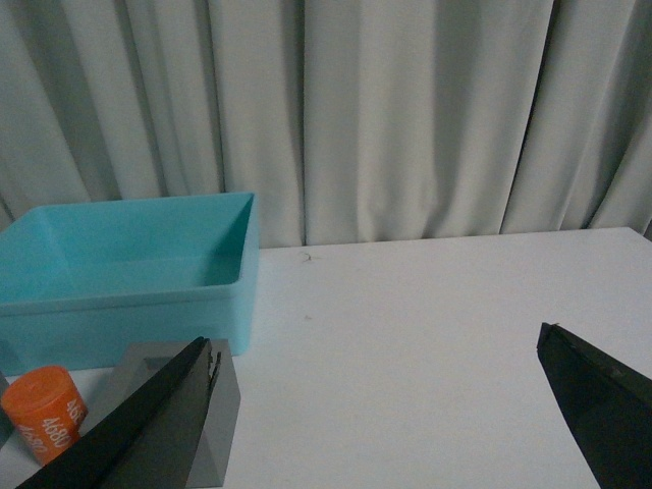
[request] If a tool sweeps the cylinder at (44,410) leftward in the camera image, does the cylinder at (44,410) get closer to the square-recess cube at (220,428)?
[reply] No.
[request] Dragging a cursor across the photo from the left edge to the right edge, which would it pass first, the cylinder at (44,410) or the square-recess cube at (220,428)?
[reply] The cylinder.
